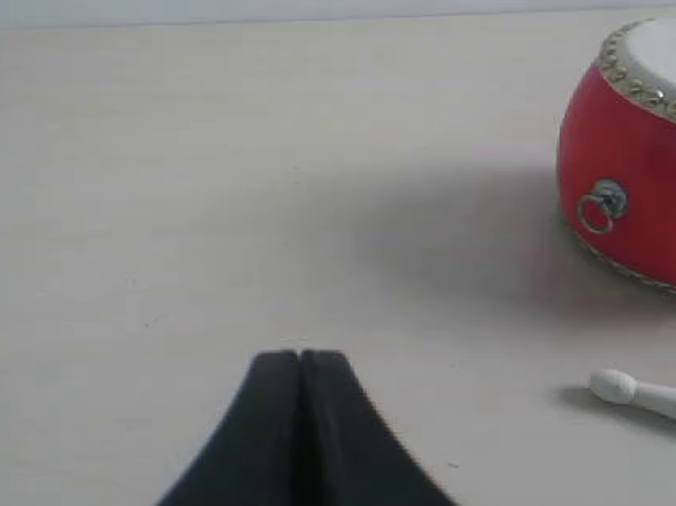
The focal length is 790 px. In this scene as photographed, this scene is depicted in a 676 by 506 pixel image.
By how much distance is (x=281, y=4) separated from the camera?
649 mm

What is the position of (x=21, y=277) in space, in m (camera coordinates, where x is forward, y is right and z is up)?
(0.391, -0.158, -0.013)

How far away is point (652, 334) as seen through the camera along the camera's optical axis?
38.6 cm

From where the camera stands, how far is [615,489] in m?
0.319

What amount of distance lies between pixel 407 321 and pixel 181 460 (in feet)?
0.411

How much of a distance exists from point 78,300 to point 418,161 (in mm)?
222

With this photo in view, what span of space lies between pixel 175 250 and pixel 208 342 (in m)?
0.070

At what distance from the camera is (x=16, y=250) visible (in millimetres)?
407

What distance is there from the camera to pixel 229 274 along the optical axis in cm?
40.0

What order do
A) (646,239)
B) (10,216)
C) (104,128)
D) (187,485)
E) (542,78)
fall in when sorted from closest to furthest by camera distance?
(187,485), (646,239), (10,216), (104,128), (542,78)

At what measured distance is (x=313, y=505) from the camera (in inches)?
3.77

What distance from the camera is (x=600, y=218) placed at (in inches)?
15.39

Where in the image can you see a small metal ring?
(600, 210)

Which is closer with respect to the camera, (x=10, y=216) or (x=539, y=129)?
(x=10, y=216)

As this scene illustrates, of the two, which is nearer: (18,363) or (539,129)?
(18,363)

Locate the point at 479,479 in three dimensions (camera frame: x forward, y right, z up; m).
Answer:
(0.318, 0.054, -0.087)

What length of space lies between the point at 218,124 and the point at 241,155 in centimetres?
4.0

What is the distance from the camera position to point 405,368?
360 millimetres
